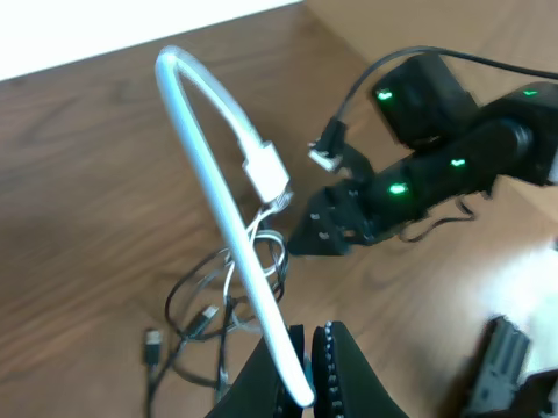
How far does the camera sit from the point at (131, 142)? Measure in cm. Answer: 54.4 centimeters
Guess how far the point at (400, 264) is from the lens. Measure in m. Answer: 0.581 meters
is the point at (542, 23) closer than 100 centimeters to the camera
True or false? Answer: true
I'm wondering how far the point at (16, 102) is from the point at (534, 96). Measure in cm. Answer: 59.0 centimeters
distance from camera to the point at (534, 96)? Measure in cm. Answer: 24.3 centimeters
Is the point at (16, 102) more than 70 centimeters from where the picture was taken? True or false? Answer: false
